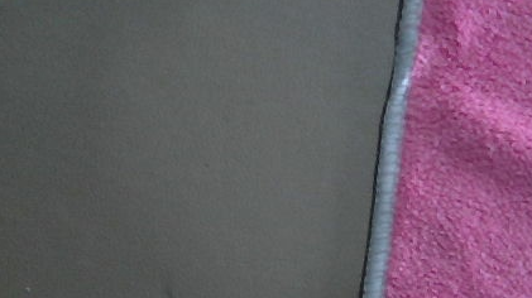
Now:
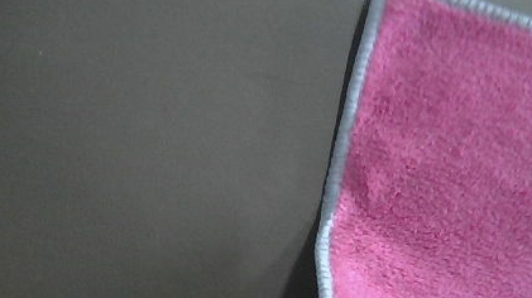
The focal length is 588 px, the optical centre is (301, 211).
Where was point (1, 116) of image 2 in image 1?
[23, 13]
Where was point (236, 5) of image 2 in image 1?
out of view
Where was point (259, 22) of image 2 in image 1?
out of view
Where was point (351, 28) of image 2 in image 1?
out of view
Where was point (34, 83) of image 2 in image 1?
out of view
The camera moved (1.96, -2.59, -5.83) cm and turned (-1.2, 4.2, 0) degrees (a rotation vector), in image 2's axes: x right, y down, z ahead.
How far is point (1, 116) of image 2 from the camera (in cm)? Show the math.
In image 1: (23, 13)
Lens distortion: small
With the camera's turn undone = (23, 13) rotated by (1.2, -4.2, 0) degrees = (-34, -9)
Shift in y = -9 − 116 = -125 px
Pixels from centre = -9 − 211 = -220 px
Depth = (focal length × move down − pixels from centre × move ahead) ÷ shift = (588 × (-2.59) − (-220) × (-5.83)) ÷ (-125) = (-1522.92 − 1282.6) ÷ (-125) = -2805.52 ÷ (-125) = 22.4 cm
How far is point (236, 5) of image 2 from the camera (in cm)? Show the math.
In image 1: out of view, so can't triangulate
Depth ≈ 24.5 cm
